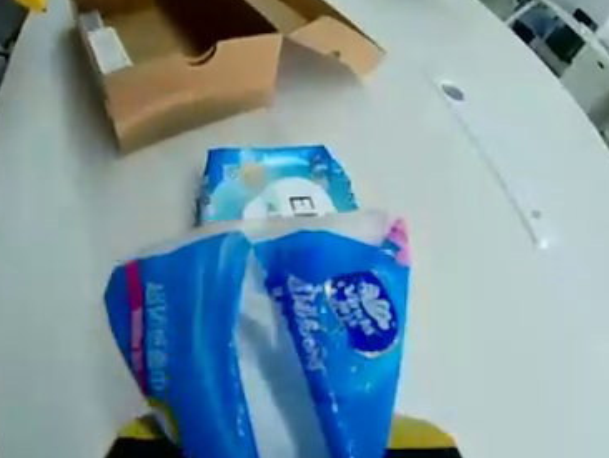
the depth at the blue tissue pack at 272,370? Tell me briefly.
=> Depth: 7.1 centimeters.
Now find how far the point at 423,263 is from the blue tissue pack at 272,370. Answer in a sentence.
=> That's roughly 25.7 centimeters.
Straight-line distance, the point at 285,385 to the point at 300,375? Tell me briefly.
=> About 0.4 centimeters apart.
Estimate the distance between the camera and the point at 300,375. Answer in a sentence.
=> It's 7.1 centimeters away.
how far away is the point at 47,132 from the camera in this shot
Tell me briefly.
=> About 26.9 centimeters from the camera.
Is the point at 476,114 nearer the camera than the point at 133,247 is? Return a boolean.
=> false
